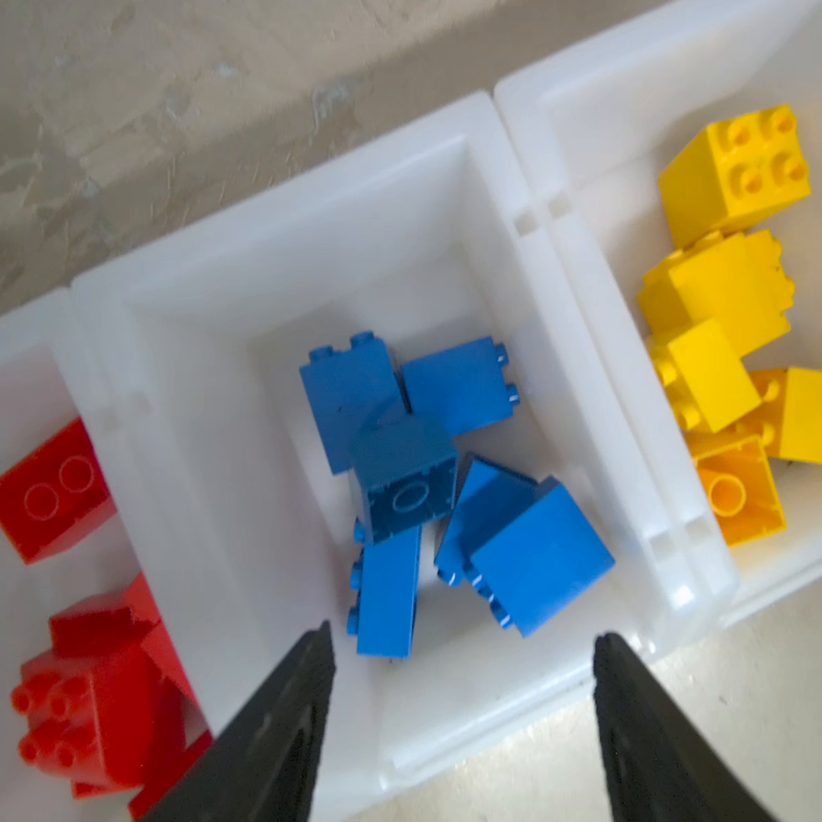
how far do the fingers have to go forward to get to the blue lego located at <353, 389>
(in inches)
3.4 in along the approach axis.
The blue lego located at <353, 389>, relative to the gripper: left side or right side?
I'd say left.
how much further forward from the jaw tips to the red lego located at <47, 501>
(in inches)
About 3.1 in, forward only.
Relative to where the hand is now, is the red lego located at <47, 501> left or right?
Left!
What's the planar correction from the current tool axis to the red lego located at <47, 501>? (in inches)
Shift 6.1 in to the left and 0.9 in down.
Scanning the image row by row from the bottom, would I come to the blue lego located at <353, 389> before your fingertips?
No.
